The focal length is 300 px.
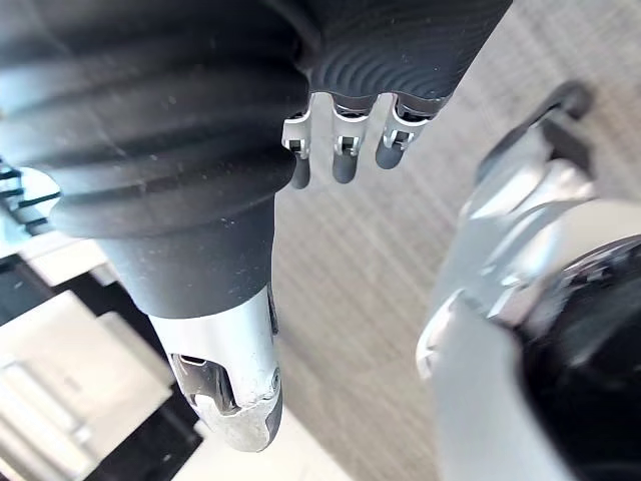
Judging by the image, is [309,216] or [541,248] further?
[309,216]

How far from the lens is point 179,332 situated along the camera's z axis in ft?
0.24

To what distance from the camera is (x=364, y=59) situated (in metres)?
0.07

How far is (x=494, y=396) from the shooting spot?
142 millimetres

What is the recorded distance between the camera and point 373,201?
0.61 metres

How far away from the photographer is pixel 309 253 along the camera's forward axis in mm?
739

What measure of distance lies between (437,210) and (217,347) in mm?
566

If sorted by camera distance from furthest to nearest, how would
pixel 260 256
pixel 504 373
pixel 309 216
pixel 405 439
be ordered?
pixel 405 439 → pixel 309 216 → pixel 504 373 → pixel 260 256

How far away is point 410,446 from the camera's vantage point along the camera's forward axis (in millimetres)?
935

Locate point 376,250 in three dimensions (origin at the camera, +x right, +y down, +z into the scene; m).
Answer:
(0.141, -0.004, 0.662)

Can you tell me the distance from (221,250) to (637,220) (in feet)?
0.63

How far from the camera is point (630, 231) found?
0.464ft

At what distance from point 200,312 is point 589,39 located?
58.5 cm

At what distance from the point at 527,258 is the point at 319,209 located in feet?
1.70

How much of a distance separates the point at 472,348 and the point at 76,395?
2.123 feet

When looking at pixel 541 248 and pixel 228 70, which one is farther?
pixel 541 248

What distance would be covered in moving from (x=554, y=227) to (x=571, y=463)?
0.366ft

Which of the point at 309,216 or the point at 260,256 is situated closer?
the point at 260,256

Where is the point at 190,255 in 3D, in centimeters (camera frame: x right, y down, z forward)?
(-2.5, 0.1, 6.2)

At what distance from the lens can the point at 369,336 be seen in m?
0.79

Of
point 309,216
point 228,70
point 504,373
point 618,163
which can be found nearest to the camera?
point 228,70

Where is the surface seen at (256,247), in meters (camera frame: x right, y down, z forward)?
(-0.013, -0.001, 0.070)

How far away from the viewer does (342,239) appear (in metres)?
0.69
